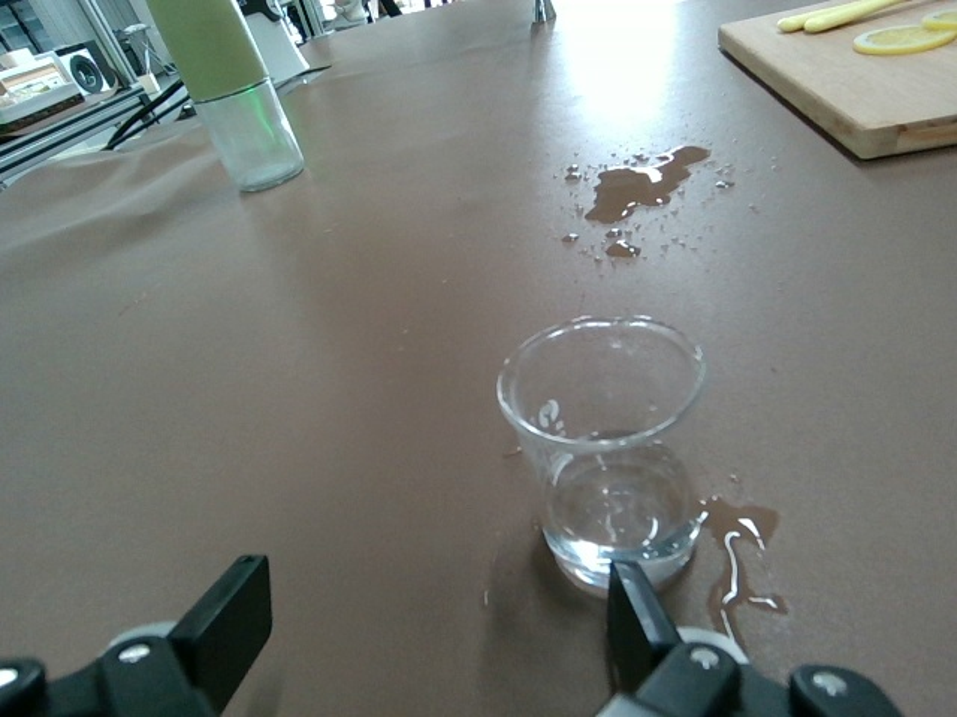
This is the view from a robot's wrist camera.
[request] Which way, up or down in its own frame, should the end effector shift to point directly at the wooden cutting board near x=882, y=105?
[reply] up
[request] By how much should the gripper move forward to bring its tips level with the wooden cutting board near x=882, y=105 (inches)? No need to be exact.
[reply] 7 inches
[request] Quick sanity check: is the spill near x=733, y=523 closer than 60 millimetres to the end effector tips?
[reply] no
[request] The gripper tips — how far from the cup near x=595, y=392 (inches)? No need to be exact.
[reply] 4 inches
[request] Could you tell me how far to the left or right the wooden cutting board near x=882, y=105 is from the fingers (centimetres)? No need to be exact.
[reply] 24 centimetres to the right
